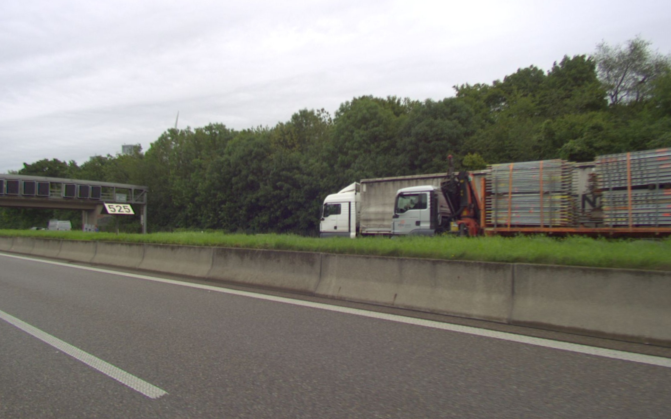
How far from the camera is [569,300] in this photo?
224 inches

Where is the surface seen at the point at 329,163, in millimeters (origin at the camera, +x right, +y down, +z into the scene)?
(-822, -4905, 46949)

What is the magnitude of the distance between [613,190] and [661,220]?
79.8 inches

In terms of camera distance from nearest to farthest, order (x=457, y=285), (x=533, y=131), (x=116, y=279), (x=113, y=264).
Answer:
(x=457, y=285)
(x=116, y=279)
(x=113, y=264)
(x=533, y=131)

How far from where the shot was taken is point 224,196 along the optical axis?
57710mm

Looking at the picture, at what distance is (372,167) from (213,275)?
33303 mm

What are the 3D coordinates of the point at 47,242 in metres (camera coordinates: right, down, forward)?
(-12.69, 1.43, 17.65)

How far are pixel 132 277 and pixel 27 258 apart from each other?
10.7 meters

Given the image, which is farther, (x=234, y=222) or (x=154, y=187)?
(x=154, y=187)

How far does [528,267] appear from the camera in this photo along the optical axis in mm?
6025

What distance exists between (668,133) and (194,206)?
55.0 m

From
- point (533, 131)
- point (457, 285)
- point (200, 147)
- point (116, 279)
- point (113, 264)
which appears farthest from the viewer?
point (200, 147)

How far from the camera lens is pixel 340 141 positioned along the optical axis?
45104 mm

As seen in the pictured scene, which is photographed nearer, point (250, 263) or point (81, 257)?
point (250, 263)

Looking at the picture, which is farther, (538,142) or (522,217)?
(538,142)

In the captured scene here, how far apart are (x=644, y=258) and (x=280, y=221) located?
48.5m

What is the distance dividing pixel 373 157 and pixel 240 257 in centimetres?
3531

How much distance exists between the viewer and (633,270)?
5430 mm

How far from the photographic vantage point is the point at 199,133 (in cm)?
6693

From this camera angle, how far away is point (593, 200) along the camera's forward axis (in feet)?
42.2

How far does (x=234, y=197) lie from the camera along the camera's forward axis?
229ft

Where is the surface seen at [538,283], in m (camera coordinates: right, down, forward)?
(2.72, 0.97, 5.92)

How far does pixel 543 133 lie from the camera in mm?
35482
